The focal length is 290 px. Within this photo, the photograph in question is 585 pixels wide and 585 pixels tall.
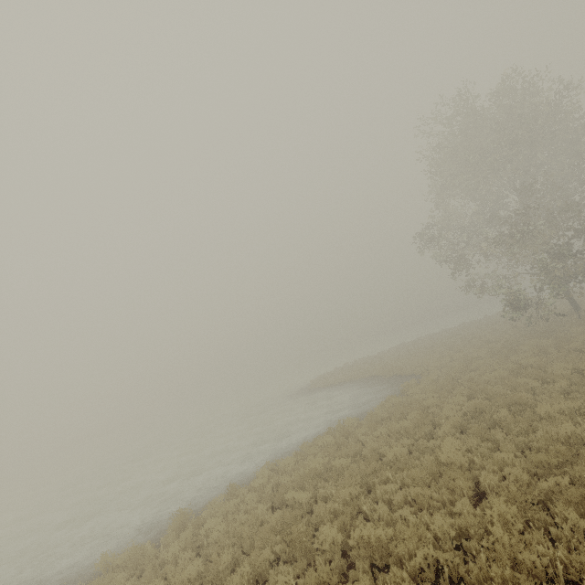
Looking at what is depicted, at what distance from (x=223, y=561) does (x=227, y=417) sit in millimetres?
25380

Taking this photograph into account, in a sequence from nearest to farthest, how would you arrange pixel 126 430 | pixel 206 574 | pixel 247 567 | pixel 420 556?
pixel 420 556, pixel 247 567, pixel 206 574, pixel 126 430

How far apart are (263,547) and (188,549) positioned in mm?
2473

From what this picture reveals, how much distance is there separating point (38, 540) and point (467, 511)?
18.9 metres

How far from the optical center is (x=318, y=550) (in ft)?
22.2

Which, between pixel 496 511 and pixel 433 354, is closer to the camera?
pixel 496 511

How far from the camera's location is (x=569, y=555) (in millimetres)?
4551

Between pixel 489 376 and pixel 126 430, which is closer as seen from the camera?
pixel 489 376

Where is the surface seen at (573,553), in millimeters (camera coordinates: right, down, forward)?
(4350, 4039, 4527)

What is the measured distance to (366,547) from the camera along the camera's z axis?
19.1 feet

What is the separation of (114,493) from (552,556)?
21111 mm

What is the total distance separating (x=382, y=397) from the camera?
18.4m

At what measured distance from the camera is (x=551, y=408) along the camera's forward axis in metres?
8.82

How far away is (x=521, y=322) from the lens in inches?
945

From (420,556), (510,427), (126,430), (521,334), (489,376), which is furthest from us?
(126,430)

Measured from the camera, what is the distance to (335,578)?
5293 mm

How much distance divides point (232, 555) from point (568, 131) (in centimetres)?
3014

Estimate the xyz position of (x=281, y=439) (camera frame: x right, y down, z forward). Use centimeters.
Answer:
(-66, 843, 1681)

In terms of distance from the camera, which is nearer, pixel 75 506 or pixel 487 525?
pixel 487 525
